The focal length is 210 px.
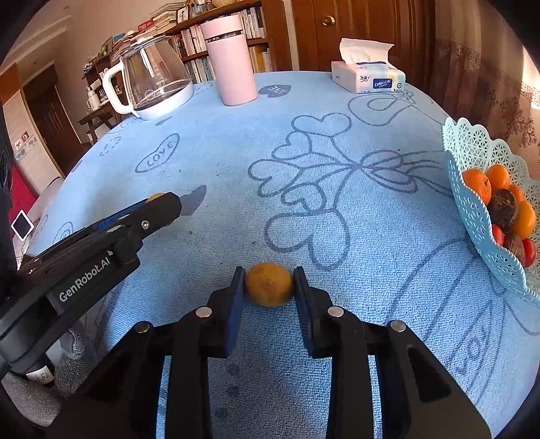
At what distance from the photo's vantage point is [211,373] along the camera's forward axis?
0.093 meters

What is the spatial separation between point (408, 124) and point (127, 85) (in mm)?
544

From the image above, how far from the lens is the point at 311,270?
127 mm

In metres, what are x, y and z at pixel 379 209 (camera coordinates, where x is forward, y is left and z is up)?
(0.144, -0.086, 0.009)

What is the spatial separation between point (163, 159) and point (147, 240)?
0.127 meters

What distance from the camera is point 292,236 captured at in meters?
0.143

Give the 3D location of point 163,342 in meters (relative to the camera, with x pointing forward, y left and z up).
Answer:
(0.064, 0.041, -0.048)

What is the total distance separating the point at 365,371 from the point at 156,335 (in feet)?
0.257

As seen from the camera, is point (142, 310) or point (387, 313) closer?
point (387, 313)

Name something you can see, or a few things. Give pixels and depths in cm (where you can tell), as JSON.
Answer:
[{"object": "basket", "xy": [473, 203]}, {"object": "counter", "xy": [236, 162], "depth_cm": 20.4}, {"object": "orange fruit", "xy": [268, 284], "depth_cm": 10.5}]

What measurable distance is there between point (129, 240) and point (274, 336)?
90mm

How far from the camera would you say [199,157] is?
0.222m

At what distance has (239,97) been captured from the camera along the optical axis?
296 mm

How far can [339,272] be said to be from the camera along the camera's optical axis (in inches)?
4.80

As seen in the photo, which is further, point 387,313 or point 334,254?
point 334,254

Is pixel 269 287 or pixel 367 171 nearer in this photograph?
pixel 269 287

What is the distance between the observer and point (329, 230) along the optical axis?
141 mm

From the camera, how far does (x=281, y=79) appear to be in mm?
360
